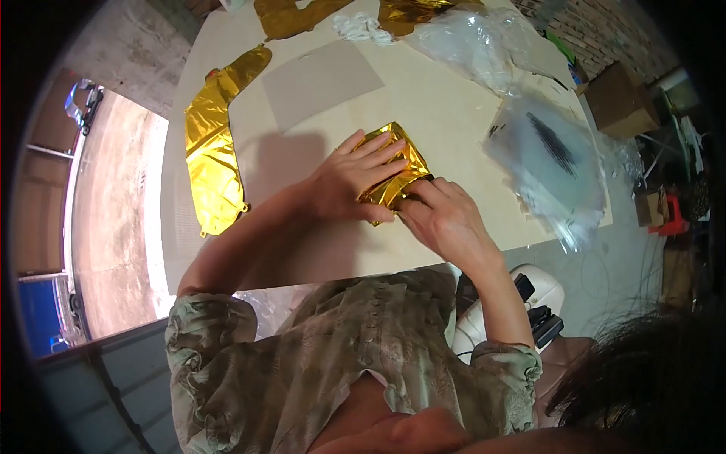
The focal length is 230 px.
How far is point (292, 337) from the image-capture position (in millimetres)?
290

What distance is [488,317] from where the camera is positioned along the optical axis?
30.5 centimetres

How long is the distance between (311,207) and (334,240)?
6.5 cm

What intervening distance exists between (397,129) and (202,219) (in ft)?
1.248

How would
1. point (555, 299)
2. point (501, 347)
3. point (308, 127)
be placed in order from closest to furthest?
point (501, 347)
point (308, 127)
point (555, 299)

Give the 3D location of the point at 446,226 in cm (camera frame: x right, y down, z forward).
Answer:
(8.5, -1.7, 25.3)

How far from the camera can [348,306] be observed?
0.390 m

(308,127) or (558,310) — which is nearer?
(308,127)

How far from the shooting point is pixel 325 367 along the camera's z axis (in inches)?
9.28

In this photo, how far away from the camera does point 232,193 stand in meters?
0.341

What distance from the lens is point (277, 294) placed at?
1.232 m

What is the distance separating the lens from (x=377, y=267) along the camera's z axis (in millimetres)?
335

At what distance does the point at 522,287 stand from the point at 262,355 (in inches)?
28.97

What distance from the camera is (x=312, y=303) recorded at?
1.370 feet

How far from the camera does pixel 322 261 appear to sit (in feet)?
1.067

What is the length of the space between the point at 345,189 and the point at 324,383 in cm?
23.1

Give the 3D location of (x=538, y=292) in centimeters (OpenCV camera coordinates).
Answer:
(56.2, 17.1, 62.2)

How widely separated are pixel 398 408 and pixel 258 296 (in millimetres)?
1247

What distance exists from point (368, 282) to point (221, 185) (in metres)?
0.352

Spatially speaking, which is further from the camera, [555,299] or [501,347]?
[555,299]

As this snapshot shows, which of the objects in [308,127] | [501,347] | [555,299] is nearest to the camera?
[501,347]

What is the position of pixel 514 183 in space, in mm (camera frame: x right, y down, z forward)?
(227, -92, 309)
